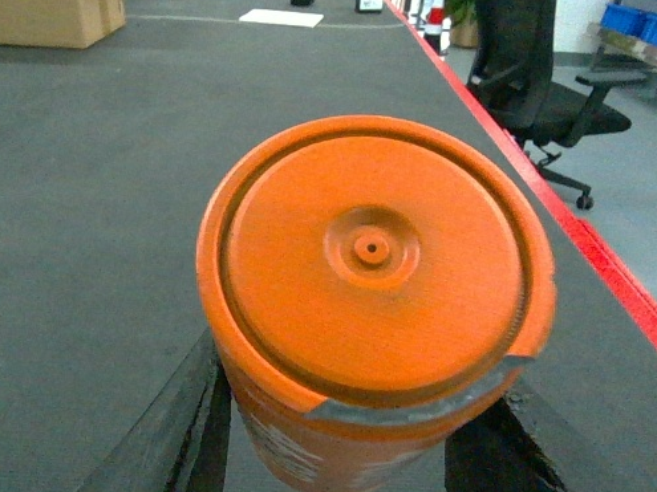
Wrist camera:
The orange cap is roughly 4.3cm across.
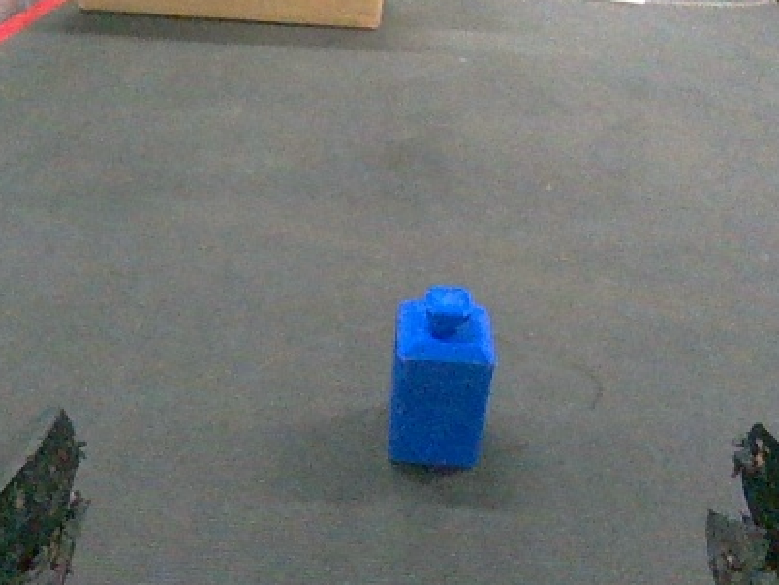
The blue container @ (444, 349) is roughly 4.6cm across.
